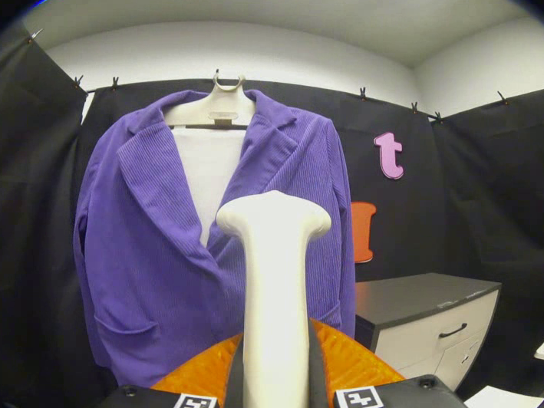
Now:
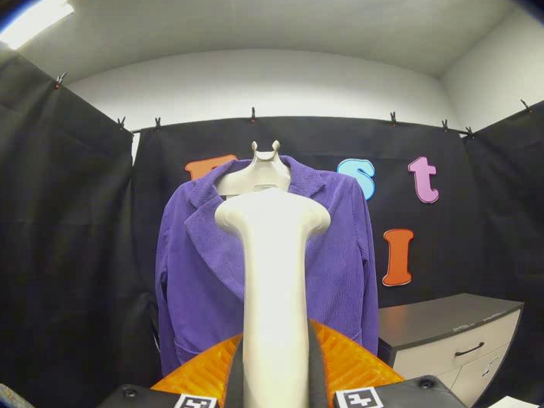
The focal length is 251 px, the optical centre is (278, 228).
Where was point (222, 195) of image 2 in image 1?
[170, 125]
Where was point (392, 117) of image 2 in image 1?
[361, 92]
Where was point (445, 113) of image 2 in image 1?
[414, 97]
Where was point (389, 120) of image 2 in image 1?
[358, 94]
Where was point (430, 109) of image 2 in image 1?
[400, 92]
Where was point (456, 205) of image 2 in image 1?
[419, 184]
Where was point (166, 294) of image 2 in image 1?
[84, 246]
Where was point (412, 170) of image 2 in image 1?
[378, 144]
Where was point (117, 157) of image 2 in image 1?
[66, 115]
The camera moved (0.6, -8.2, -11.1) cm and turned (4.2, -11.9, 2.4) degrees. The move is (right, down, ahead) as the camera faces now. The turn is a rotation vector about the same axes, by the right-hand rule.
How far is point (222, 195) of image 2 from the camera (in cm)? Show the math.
Match in image 1: (170, 125)
Lens distortion: too large to triangulate
Depth by eye: about 50.9 cm
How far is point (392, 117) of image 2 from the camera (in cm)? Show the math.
Match in image 1: (361, 92)
Lens distortion: too large to triangulate
Depth by eye: about 123.6 cm
